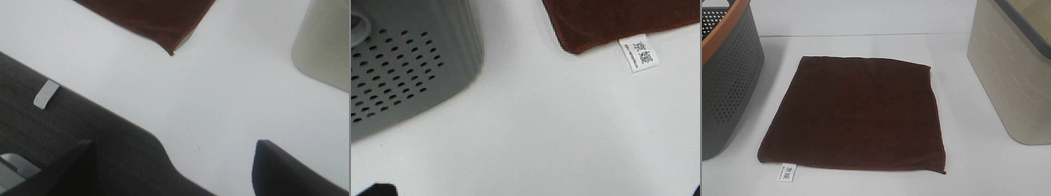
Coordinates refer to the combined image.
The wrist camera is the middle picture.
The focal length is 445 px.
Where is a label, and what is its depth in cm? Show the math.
Position in the image: (639, 52)
Edge pixels: (626, 58), (651, 46)
Apparent size = √((651 - 626)² + (58 - 46)²) = 28 px
True size ≈ 2.5 cm
Depth = focal length · true size / apparent size = 445 · 2.5 / 28 = 39.7 cm
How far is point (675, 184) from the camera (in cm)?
34.5
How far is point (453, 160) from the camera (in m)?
0.359
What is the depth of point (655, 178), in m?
0.348
